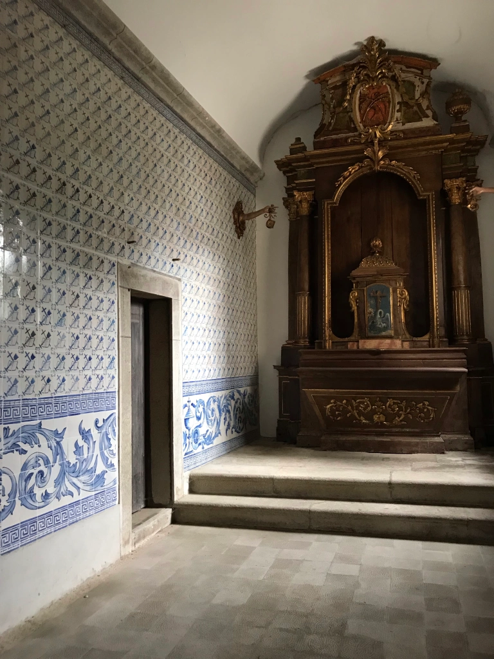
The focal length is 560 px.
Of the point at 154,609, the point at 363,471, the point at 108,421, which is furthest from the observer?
the point at 363,471

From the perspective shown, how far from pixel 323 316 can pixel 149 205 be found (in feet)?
8.23

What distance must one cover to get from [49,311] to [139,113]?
1.89 m

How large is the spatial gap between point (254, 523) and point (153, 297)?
1.89m

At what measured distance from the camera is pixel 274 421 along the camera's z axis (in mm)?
6641

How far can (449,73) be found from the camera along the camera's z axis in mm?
5941

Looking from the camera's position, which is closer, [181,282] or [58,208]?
[58,208]

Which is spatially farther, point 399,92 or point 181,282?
point 399,92

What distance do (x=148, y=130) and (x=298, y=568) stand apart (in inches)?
129

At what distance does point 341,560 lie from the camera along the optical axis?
348 cm

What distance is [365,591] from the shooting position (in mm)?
3012

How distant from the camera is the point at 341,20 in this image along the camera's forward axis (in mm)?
5207

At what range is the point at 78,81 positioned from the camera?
343 cm

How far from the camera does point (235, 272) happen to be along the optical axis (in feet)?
20.1

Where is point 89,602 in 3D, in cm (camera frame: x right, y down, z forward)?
(-84, 146, 300)

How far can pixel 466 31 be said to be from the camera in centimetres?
524

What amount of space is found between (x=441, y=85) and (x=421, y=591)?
17.5 ft

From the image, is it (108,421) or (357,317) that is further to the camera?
(357,317)

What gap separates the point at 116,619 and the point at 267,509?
1607 mm

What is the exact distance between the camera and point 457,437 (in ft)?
17.8

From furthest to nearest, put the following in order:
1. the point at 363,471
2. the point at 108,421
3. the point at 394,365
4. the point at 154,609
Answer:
the point at 394,365
the point at 363,471
the point at 108,421
the point at 154,609

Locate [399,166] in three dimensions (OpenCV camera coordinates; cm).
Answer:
(160, -172, 591)

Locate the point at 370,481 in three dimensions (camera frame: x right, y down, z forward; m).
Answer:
(0.92, 1.14, 4.21)
